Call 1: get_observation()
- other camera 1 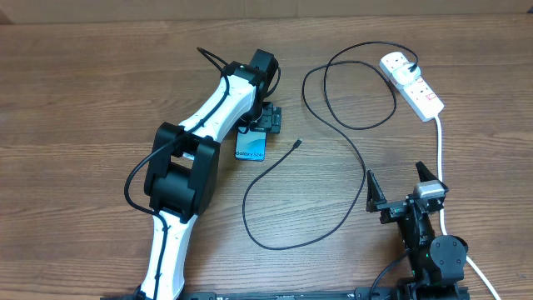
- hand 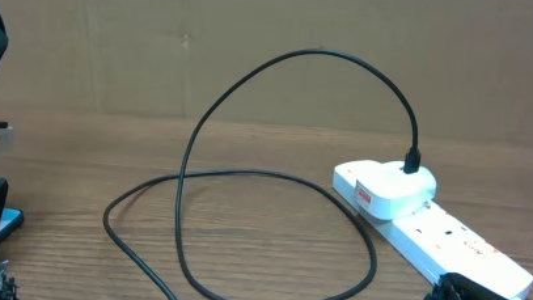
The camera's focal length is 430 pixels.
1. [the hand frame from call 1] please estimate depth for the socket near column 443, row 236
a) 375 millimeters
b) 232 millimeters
a
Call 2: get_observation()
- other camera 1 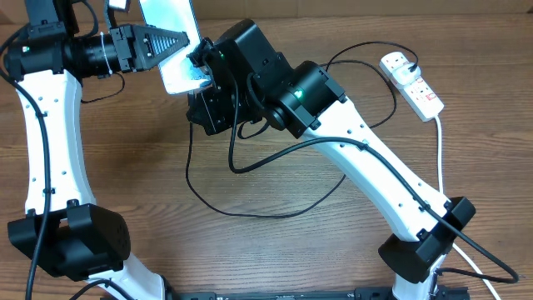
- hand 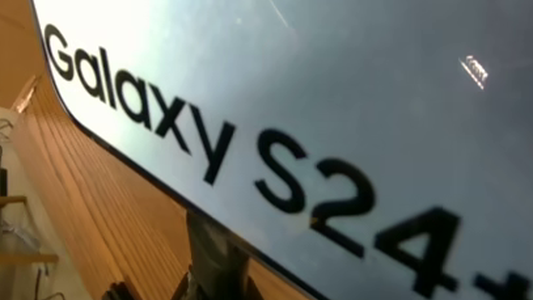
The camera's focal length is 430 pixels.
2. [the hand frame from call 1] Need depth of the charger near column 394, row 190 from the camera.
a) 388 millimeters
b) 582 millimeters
a
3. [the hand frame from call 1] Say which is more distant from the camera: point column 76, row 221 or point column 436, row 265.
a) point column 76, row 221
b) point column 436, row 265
a
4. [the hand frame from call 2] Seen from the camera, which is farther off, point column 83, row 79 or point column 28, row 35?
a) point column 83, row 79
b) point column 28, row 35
b
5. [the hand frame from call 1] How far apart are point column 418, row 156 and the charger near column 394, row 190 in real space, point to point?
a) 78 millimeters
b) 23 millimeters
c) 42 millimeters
c
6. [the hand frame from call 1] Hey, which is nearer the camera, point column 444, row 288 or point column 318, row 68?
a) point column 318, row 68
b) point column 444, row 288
b
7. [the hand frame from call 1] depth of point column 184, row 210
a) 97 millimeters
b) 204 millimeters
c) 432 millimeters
c
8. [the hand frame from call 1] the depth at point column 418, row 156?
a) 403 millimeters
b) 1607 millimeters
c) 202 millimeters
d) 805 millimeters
a
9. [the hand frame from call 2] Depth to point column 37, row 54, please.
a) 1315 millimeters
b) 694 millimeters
b
